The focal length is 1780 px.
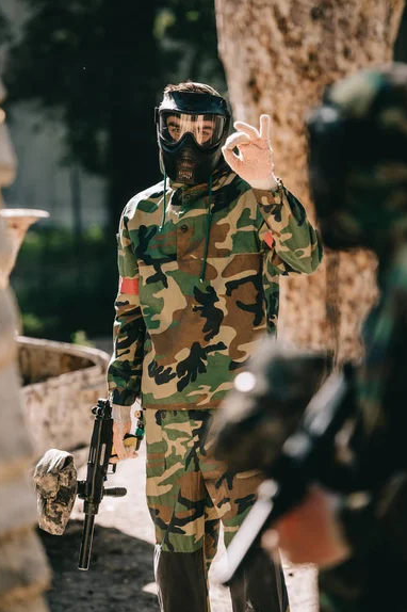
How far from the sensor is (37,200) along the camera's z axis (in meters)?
32.5

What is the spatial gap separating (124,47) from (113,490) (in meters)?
19.8

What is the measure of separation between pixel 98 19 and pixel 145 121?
171 cm

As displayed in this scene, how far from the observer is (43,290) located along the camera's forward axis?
2701 centimetres

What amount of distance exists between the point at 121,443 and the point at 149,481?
1.15 ft

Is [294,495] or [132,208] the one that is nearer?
[294,495]

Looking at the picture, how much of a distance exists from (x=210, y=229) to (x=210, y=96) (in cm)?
49

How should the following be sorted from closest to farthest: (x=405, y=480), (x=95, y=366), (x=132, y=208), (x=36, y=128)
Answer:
1. (x=405, y=480)
2. (x=132, y=208)
3. (x=95, y=366)
4. (x=36, y=128)

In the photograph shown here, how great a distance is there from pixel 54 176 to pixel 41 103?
486 centimetres

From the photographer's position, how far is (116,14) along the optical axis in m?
26.0

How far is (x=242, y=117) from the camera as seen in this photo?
11099mm

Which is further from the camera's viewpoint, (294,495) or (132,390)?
(132,390)

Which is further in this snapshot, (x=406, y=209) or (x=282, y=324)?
(x=282, y=324)

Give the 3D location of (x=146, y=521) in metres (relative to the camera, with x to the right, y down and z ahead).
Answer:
(-0.34, 1.30, 10.75)

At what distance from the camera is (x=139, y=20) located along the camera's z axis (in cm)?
2611

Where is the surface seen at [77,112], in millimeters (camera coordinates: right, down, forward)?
(-1940, -2971, 27330)

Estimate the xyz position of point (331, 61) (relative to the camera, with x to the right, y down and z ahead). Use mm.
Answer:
(772, -1471, 10699)

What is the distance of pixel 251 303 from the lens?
621cm

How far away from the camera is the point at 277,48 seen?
1066 cm

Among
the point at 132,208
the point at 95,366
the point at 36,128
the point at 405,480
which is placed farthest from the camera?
the point at 36,128

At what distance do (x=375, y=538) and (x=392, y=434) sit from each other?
0.66 feet

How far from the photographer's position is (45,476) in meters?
6.22

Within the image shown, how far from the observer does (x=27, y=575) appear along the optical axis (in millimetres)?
3133
